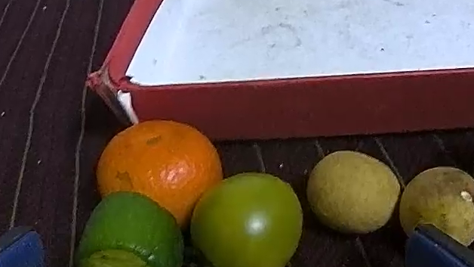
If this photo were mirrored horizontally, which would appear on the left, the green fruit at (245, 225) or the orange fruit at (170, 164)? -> the green fruit
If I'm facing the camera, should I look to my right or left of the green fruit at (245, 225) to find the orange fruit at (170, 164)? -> right
